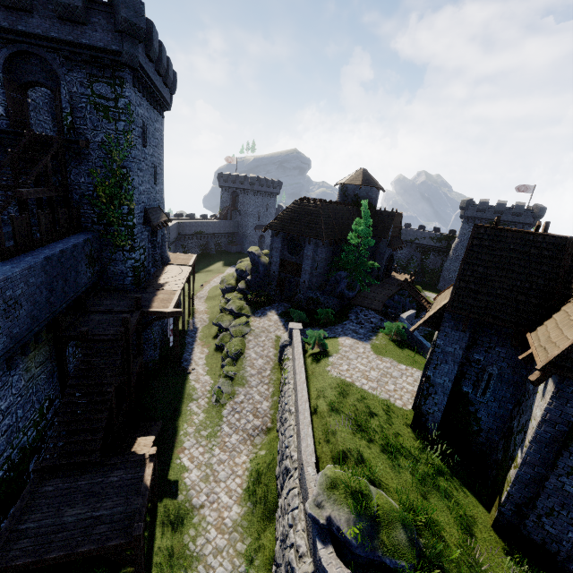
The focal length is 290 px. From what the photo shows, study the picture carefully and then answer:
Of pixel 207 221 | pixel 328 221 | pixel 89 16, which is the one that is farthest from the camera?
pixel 207 221

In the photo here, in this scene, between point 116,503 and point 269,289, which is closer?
point 116,503

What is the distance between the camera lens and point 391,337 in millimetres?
21406

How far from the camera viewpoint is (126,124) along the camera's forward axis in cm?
1766

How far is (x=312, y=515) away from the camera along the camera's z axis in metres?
8.64

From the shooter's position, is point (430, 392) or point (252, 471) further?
point (252, 471)

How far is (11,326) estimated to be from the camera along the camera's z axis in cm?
1037

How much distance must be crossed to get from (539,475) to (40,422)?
64.2ft

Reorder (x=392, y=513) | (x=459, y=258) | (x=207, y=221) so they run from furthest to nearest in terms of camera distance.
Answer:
(x=207, y=221) > (x=459, y=258) > (x=392, y=513)

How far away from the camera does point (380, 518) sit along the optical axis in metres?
8.48

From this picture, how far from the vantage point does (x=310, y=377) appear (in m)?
17.3

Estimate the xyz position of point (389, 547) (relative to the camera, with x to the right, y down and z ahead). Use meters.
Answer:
(2.87, 7.24, 7.95)

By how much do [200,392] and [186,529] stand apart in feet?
27.9

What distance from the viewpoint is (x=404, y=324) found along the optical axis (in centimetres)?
2134

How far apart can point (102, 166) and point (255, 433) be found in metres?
19.0

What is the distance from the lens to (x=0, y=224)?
11031 mm

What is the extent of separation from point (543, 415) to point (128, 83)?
24.6 meters

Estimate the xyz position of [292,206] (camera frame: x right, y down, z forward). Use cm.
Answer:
(60, -829, 2966)

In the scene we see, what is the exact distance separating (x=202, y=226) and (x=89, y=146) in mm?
42279

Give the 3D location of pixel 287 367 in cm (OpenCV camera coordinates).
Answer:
(9, 531, 1878)

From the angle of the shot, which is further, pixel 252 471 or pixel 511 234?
pixel 252 471

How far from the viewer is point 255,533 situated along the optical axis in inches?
476

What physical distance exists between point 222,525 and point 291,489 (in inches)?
166
